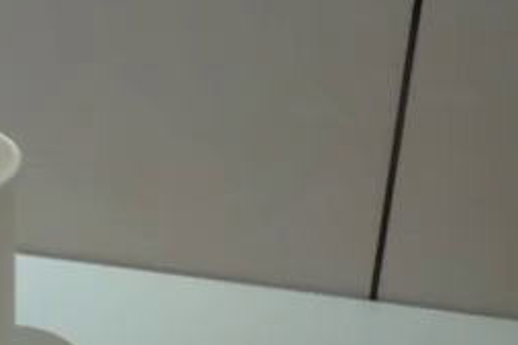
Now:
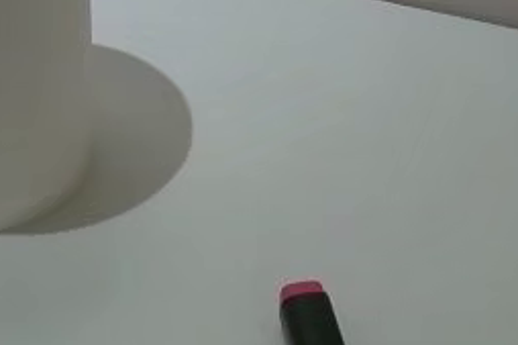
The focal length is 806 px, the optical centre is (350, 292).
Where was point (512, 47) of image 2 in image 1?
[322, 307]
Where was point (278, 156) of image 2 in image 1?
out of view
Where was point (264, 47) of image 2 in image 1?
[141, 319]
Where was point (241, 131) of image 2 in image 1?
out of view
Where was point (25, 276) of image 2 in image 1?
out of view
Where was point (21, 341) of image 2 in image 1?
out of view
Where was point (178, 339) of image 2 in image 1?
out of view
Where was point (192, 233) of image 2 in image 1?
out of view
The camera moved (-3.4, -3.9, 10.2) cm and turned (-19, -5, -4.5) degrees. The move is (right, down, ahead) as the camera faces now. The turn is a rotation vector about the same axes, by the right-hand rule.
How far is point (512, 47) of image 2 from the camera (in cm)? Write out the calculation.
Same point in image 1: (322, 307)
Lens distortion: small
With the camera's turn undone = (322, 307) rotated by (19, 5, 4.5) degrees = (403, 32)
Parallax in x = 403 - 512 = -109 px
Pixels from centre = 403 - 350 = 53 px
Depth = (focal length * move right - pixels from centre * move ahead) / parallax = (806 * (-3.4) - 53 * 10.2) / (-109) = (-2740.4 - 540.6) / (-109) = -3281 / (-109) = 30.1 cm
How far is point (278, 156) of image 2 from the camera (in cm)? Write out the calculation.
Same point in image 1: out of view, so can't triangulate
Estimated depth ~ 25.7 cm
